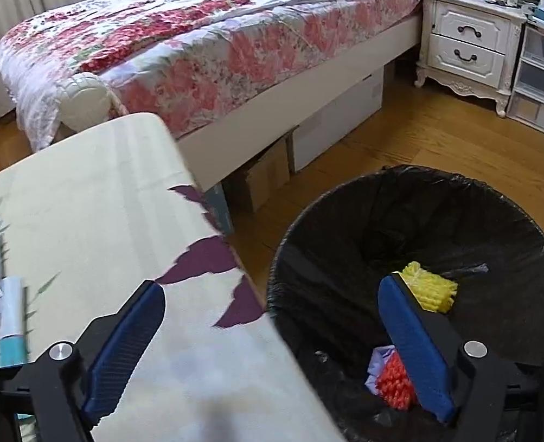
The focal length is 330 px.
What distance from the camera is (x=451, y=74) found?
1436 millimetres

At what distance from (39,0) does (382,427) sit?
3.061 metres

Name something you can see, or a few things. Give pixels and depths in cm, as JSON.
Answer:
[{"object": "bin", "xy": [423, 233], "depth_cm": 35.0}, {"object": "cloth-covered table", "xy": [93, 200], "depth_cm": 23.0}]

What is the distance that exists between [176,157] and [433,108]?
5.146 ft

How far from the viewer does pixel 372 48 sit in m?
1.133

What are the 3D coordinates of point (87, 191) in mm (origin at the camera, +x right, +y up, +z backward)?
(-149, 21, -239)

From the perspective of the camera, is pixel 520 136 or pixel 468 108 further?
pixel 468 108

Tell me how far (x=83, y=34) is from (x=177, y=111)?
0.375 m

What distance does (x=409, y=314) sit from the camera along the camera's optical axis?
0.092 meters

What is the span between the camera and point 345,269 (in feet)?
1.073

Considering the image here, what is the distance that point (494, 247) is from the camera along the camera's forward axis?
29.3cm

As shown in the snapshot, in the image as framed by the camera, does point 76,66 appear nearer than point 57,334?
No

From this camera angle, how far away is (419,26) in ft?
4.633

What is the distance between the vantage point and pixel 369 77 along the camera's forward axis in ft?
4.135

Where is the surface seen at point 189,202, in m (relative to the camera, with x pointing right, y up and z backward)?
(-0.057, 0.013, -0.225)

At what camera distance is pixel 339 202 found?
0.316 meters

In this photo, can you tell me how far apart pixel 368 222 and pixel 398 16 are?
125.6 cm

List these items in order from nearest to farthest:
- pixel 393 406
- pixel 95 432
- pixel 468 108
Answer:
pixel 95 432 < pixel 393 406 < pixel 468 108
